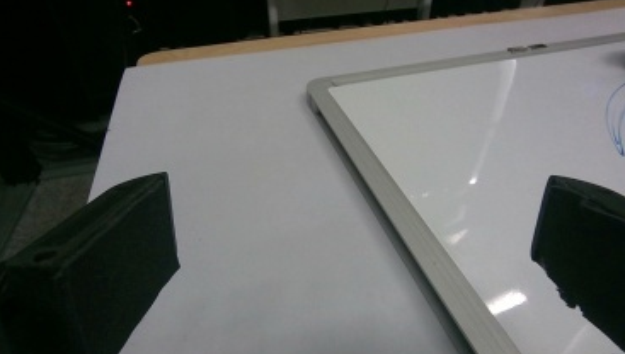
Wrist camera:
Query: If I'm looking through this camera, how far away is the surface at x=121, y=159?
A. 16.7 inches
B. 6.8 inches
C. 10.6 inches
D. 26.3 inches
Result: C
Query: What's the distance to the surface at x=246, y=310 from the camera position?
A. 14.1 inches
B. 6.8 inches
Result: B
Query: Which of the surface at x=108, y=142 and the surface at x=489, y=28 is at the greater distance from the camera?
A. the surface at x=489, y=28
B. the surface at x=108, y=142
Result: A
